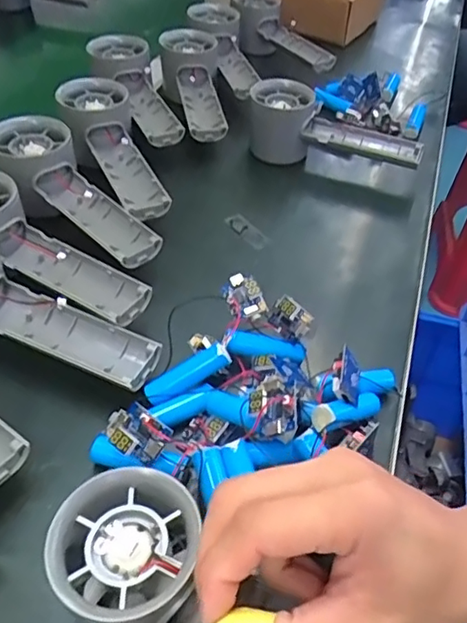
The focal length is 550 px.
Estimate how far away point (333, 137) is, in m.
0.483
